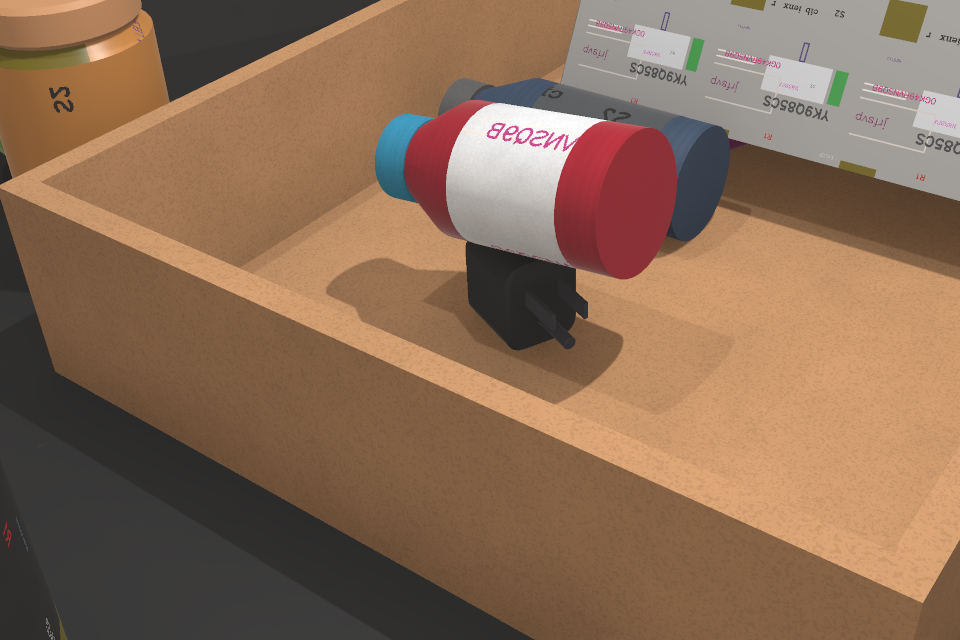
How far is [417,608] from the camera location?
33.1 centimetres

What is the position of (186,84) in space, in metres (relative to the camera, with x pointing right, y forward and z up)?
(-0.152, 0.623, 0.122)

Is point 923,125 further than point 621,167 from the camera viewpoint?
Yes

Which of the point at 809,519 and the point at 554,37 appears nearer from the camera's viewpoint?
the point at 809,519

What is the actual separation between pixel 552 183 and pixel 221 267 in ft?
0.329

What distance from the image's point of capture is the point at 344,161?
0.502 meters

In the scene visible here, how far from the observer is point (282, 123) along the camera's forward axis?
1.524 feet

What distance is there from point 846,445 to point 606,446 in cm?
13.4

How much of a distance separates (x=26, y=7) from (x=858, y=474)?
1.011ft

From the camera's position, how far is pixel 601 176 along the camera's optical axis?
0.350 meters

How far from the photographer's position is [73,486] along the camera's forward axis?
1.238 ft

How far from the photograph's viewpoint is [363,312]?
0.443 m

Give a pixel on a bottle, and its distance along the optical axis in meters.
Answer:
[536, 183], 0.363 meters

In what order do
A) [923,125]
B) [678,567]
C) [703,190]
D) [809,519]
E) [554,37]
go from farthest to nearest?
[554,37]
[703,190]
[923,125]
[678,567]
[809,519]

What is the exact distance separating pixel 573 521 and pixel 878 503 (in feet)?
0.382

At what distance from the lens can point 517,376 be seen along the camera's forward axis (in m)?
0.408

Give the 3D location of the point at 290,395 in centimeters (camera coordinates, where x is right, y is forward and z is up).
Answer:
(-5.3, 33.6, -2.1)

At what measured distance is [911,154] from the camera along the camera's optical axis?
1.428 ft
